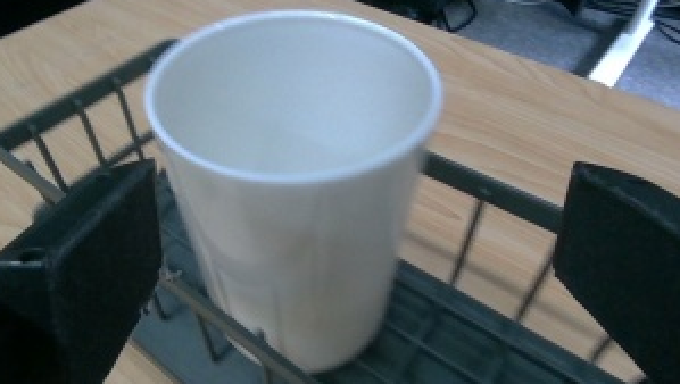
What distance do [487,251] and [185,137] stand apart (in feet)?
0.627

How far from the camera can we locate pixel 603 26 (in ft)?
5.628

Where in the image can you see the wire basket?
(465, 371)

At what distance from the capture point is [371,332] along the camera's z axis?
179 millimetres

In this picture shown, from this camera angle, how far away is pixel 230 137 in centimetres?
15.8

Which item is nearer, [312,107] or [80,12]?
[312,107]

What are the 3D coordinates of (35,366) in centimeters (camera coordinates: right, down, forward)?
(-4.0, 2.3, 6.3)

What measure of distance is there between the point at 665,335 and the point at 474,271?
0.193 m

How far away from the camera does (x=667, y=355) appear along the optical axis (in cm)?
7.4

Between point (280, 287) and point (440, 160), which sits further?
point (440, 160)

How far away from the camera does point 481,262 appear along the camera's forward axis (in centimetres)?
26.8

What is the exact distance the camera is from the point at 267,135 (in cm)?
16.8

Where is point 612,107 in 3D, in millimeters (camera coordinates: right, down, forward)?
(197, -61, 367)

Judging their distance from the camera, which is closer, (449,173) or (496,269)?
(449,173)

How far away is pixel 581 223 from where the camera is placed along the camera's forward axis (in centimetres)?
8.8

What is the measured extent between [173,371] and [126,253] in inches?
5.79

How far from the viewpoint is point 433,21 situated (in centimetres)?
170.3

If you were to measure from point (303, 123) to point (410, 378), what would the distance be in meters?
0.100
